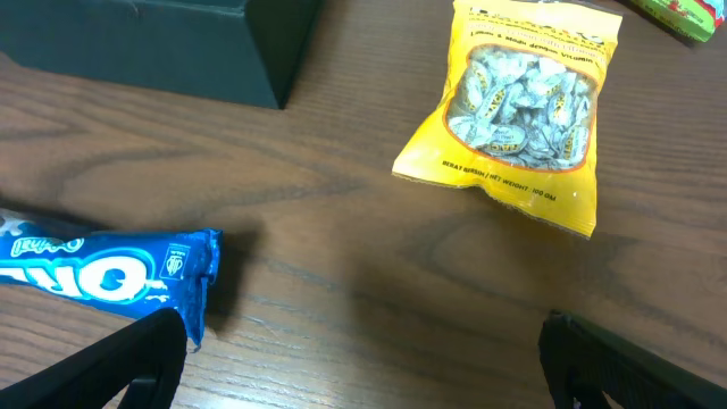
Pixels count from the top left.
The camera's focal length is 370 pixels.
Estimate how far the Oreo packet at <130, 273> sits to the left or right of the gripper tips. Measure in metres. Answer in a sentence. Seen from the wrist camera, the Oreo packet at <130, 273> is offset from the fingertips by 0.106m left.
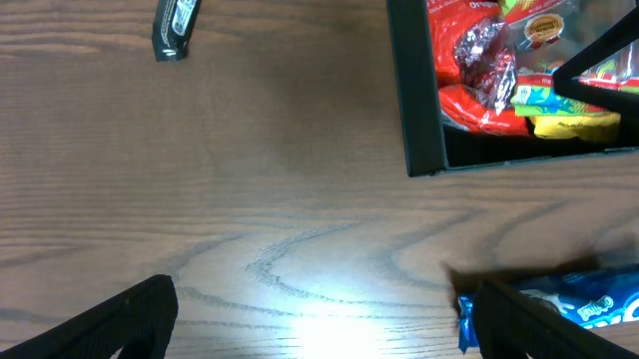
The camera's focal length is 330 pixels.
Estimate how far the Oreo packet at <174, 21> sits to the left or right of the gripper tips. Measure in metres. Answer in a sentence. Seen from the wrist camera, the Oreo packet at <174, 21> is offset from the fingertips by 0.128m left.
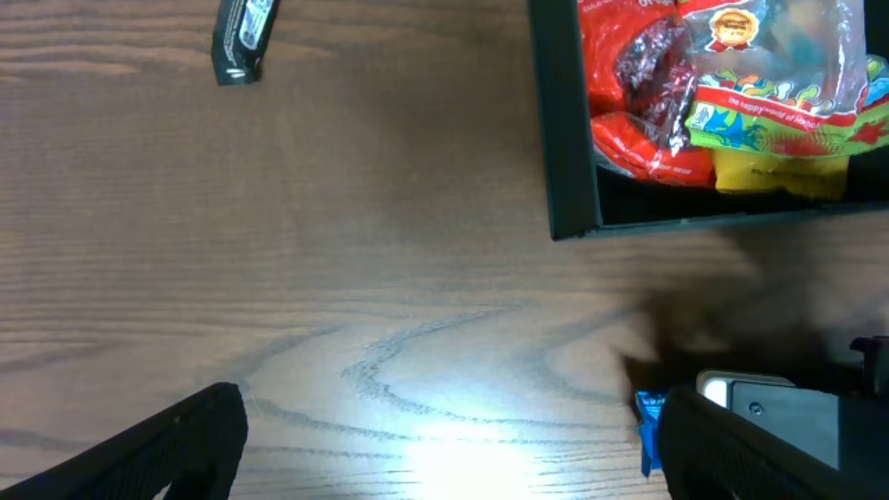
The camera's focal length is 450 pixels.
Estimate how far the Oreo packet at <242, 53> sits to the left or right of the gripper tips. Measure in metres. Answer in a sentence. Seen from the wrist camera, the Oreo packet at <242, 53> is offset from the fingertips by 0.130m left.
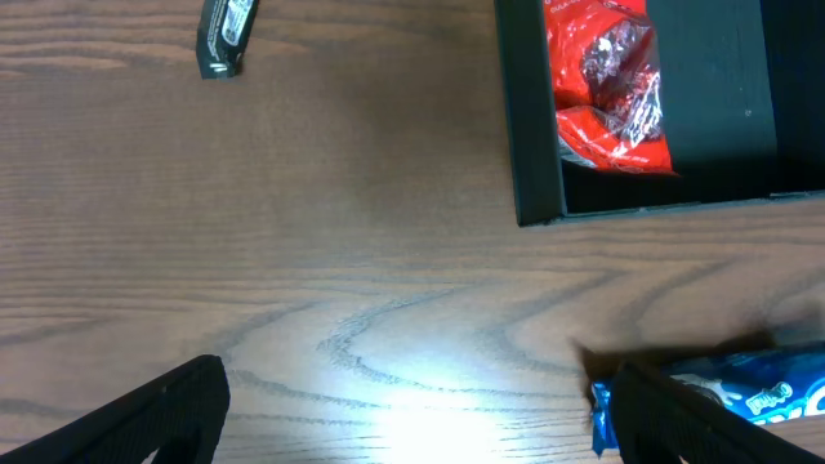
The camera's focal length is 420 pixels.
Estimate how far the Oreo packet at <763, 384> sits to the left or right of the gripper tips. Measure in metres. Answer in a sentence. Seen from the wrist camera, the Oreo packet at <763, 384> is offset from the fingertips by 0.220m right.
